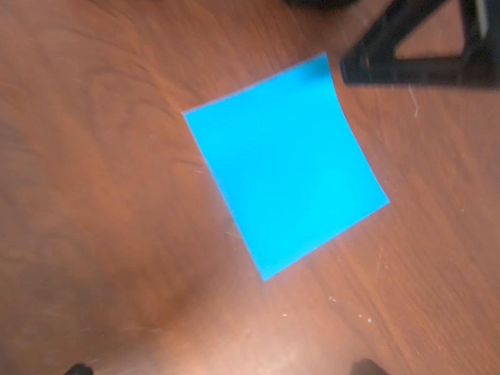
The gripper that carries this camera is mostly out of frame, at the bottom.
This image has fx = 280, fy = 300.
**Looking at the image, is the square paper located at (298, 185) situated on the gripper's left or right?**
Right, I think.

**Relative to the claw's center line in the wrist camera, how far up or down is the square paper located at (298, 185) (cm)?**
Go 1.7 centimetres up.

**Quick one: depth of the square paper located at (298, 185) (cm)?**
About 19.7 centimetres from the camera.

